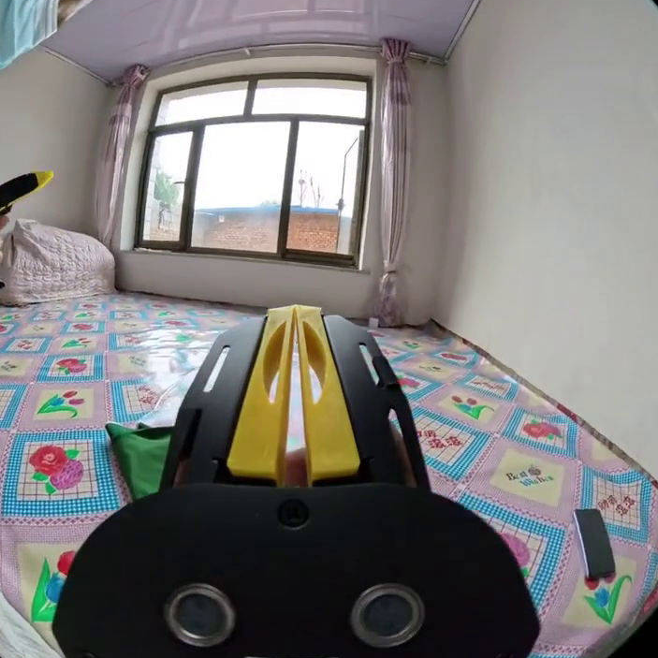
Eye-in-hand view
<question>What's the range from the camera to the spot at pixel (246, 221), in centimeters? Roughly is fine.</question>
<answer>The depth is 210 centimeters.</answer>
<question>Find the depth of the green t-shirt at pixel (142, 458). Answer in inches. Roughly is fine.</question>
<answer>About 17 inches.</answer>
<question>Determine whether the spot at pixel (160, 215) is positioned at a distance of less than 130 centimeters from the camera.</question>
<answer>nope</answer>
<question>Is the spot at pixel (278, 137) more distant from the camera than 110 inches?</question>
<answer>nope</answer>
